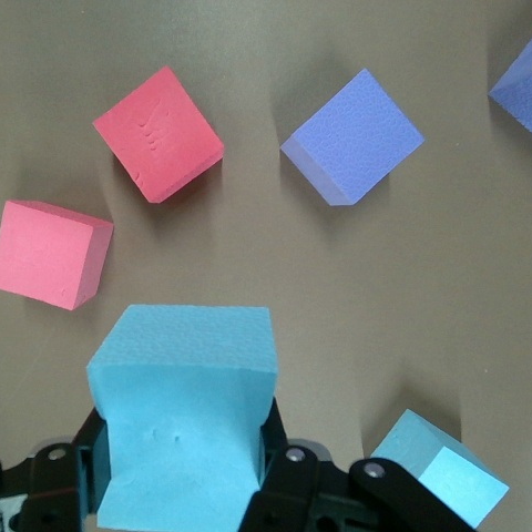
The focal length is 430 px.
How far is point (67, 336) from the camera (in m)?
0.352
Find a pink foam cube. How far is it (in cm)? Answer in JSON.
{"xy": [157, 133], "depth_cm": 26.9}
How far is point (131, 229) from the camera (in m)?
0.338
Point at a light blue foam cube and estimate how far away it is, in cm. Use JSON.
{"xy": [436, 459], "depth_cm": 30.3}
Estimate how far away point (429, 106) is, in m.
0.324
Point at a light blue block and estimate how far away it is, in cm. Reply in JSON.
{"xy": [182, 377], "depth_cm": 13.7}
